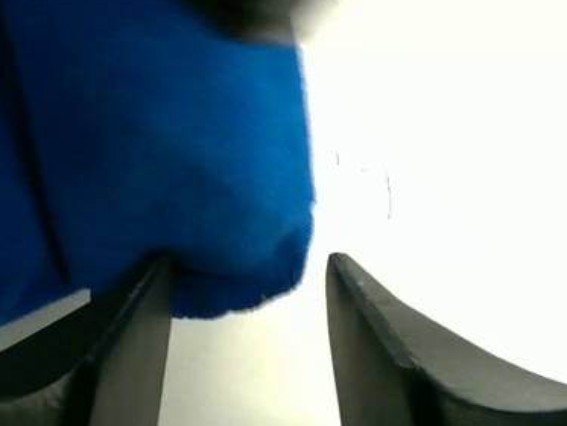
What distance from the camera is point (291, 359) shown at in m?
0.25

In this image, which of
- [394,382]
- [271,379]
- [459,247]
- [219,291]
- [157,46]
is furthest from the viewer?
[459,247]

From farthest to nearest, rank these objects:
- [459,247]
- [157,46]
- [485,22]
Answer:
[459,247] → [485,22] → [157,46]

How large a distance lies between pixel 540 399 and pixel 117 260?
0.11m

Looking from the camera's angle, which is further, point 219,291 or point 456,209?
point 456,209

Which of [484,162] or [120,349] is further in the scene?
[484,162]

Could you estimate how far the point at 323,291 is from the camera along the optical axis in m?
0.26

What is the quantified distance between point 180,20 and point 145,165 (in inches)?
1.28

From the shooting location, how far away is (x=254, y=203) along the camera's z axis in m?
0.14

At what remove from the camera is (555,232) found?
46.6 cm

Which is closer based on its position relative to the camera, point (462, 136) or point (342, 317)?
point (342, 317)

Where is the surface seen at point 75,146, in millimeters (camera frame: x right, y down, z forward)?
(-49, -15, 137)

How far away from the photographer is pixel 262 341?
23.6cm

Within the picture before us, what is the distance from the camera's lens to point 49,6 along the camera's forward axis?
12.4cm

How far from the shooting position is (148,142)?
0.13 metres

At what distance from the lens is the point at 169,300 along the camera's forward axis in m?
0.14

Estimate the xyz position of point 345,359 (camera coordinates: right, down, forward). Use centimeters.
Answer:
(1.3, 3.1, 12.7)

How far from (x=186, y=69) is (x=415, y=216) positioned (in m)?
0.20

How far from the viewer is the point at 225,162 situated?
0.429ft

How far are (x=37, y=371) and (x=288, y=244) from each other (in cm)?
7.8

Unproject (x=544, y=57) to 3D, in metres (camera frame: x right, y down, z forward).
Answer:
(0.168, -0.101, 0.390)

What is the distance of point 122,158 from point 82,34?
0.093 ft

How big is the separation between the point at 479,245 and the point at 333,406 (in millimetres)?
146
